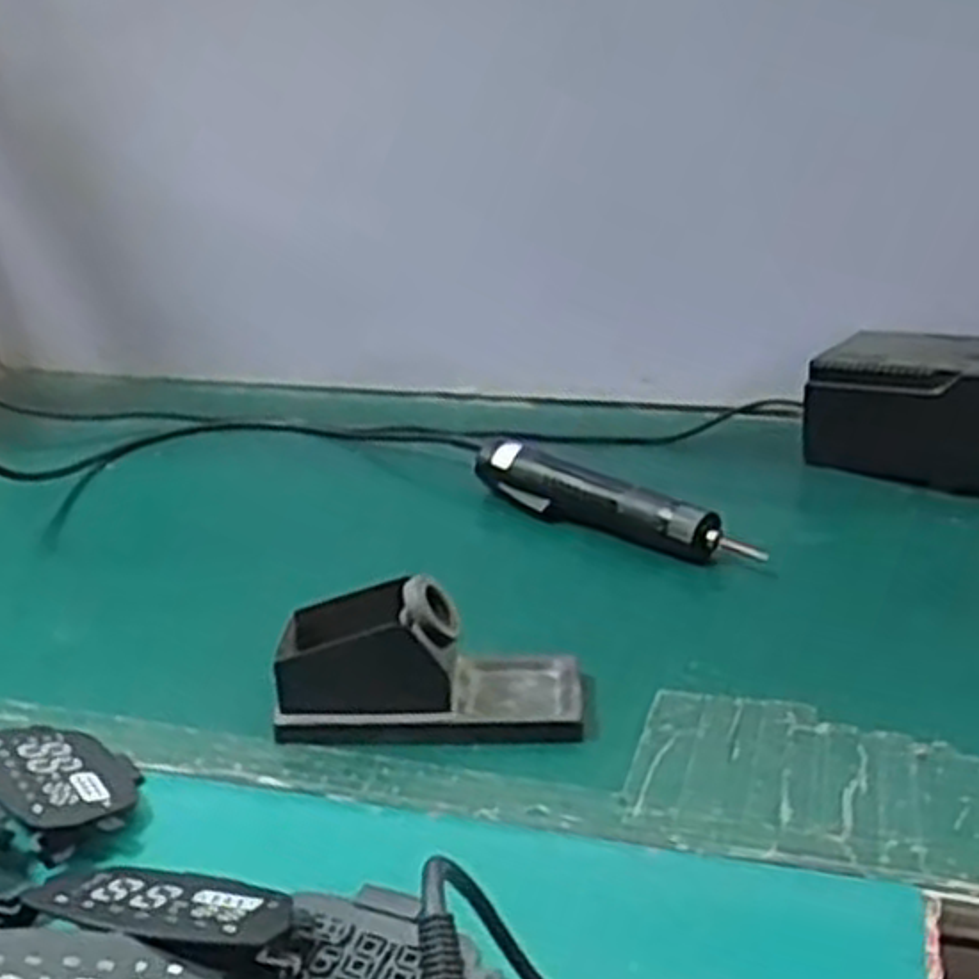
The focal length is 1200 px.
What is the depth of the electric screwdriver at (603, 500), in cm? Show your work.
Edges: (475, 452), (769, 560)
Actual size across the line of sight ~ 21.2 cm
Size in the image = sqrt((769 - 475)**2 + (560 - 452)**2) = 313 px
Depth = focal length * actual size / size in the image = 1200 * 21.2 / 313 = 81.3 cm
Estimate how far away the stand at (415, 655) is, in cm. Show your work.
Edges: (273, 675), (584, 675)
Actual size across the line of sight ~ 15.7 cm
Size in the image = 584 - 273 = 311 px
Depth = focal length * actual size / size in the image = 1200 * 15.7 / 311 = 60.6 cm
